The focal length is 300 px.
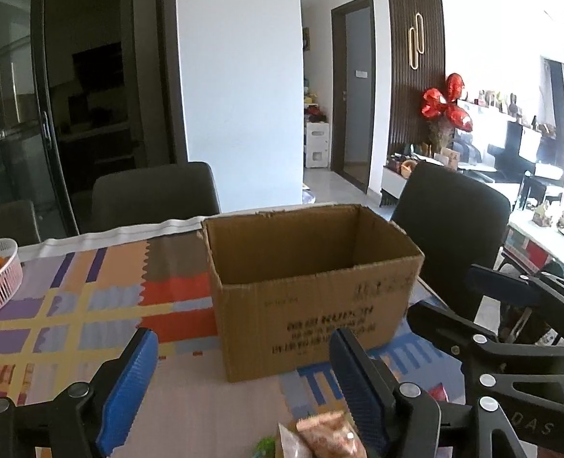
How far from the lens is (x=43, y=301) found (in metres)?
0.41

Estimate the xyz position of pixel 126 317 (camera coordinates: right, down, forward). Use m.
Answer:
(-0.242, 0.137, 0.404)

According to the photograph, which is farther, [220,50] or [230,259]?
[220,50]

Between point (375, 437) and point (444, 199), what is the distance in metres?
0.87

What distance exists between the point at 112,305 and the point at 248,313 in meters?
0.30

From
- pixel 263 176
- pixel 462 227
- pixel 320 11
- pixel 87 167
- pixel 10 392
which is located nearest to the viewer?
pixel 10 392

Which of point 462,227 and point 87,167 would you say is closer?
point 462,227

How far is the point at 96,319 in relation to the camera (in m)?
0.39

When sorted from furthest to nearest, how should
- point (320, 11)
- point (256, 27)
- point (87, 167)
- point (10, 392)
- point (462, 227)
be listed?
point (320, 11) > point (87, 167) > point (256, 27) > point (462, 227) > point (10, 392)

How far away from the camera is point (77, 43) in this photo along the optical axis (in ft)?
6.71

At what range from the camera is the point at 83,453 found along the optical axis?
41 mm

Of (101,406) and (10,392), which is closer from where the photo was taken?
(101,406)

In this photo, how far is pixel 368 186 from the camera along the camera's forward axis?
9.675ft

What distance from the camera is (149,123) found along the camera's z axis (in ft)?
4.61

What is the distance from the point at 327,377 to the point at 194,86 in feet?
4.34

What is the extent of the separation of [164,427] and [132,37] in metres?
1.72

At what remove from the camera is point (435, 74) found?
2.25m

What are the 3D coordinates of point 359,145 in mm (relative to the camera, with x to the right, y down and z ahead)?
(977, -1040, 3493)

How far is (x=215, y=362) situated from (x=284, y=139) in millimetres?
1315

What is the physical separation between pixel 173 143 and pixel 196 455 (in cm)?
136.3

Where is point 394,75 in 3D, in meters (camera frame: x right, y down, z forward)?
(1.015, -1.351, 2.214)

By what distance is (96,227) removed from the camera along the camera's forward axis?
0.73m

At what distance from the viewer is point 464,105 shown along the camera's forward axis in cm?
241.2
